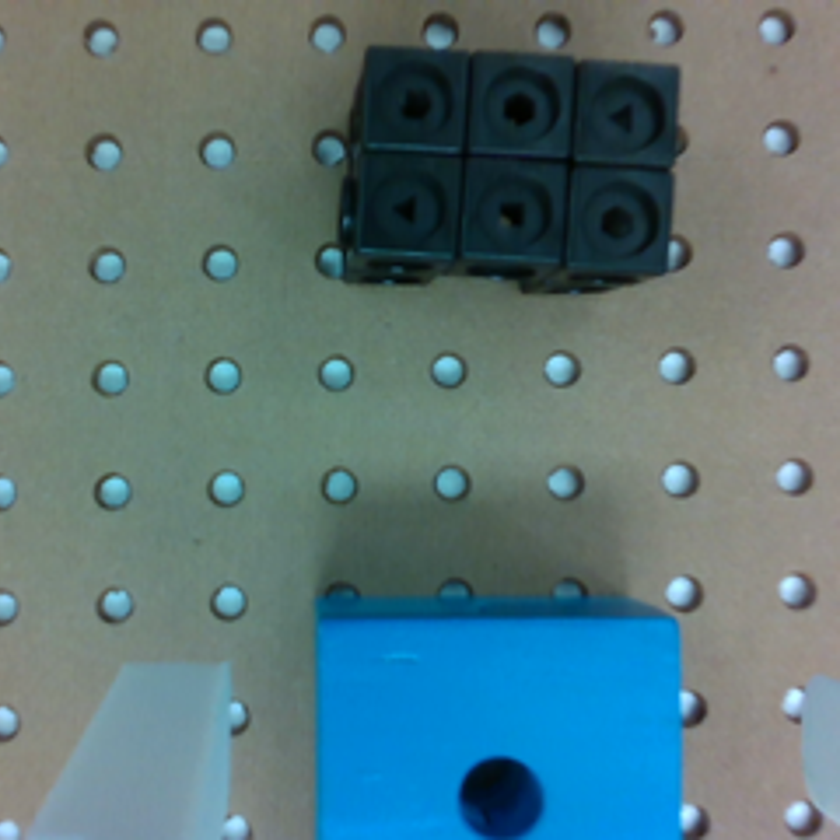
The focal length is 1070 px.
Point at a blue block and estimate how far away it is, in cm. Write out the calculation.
Position in the image: (561, 691)
Edge pixels: (320, 719), (677, 719)
Apparent size = 677 - 320 = 357 px
Actual size ~ 6.8 cm
Distance from the camera = focal length * actual size / apparent size = 1070 * 6.8 / 357 = 20.4 cm
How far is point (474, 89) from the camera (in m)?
0.202
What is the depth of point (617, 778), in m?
0.208
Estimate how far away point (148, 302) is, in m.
0.239
